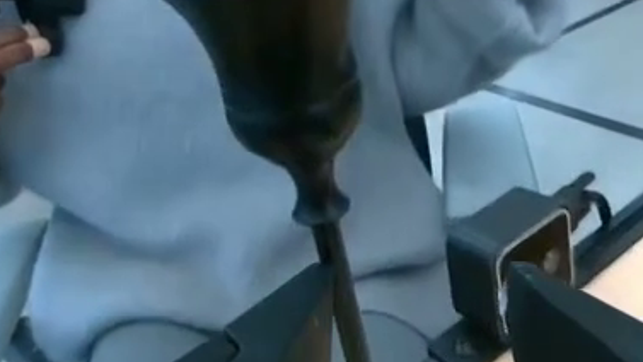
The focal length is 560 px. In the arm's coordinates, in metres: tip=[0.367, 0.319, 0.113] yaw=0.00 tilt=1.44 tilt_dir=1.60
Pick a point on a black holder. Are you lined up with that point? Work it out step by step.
Black holder: at (309, 120)
Spot straight below the gripper: (415, 285)
Gap right in the picture ≈ -0.012 m
Gap up in the picture ≈ -0.008 m, after correcting for the viewing angle (in raw pixels, the point is above the landing spot)
Picture right, in the arm's axes = (cos(yaw), sin(yaw)) = (cos(0.00), sin(0.00)) = (1.000, 0.000)
Picture up, in the arm's axes = (-sin(yaw), cos(yaw)) = (0.000, 1.000)
Move = gap right · picture right + gap up · picture up = -0.012 · (1.000, 0.000) + (-0.008) · (0.000, 1.000) = (-0.012, -0.008) m
Target = tip + move = (0.367, 0.319) + (-0.012, -0.008) = (0.355, 0.311) m
Length of the move = √((-0.012)² + (-0.008)²) = 0.014 m
Lined up (within 0.02 m)? 0.014 < 0.02, so yes
